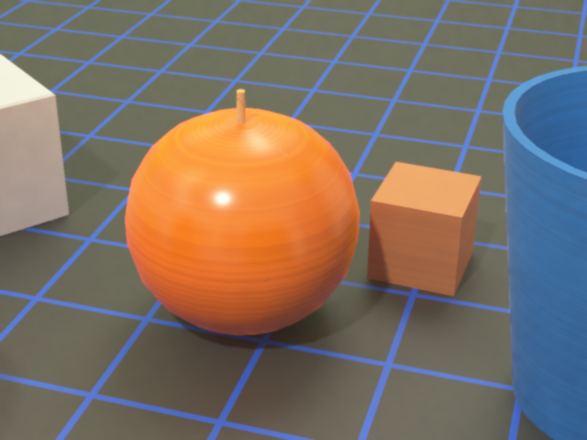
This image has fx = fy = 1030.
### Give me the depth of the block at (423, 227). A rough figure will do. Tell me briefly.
Looks like 13 in.

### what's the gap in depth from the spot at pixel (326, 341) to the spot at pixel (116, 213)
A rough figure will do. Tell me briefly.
It's 3 in deeper.

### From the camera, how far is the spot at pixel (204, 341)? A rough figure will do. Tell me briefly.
The camera is 13 in from the spot at pixel (204, 341).

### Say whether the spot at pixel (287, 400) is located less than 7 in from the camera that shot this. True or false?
False

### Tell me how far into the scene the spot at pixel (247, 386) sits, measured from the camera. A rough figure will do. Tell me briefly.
Somewhere near 12 in.

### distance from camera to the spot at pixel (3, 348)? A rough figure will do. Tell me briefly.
Approximately 13 in.

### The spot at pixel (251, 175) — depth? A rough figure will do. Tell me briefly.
It's roughly 11 in from the lens.

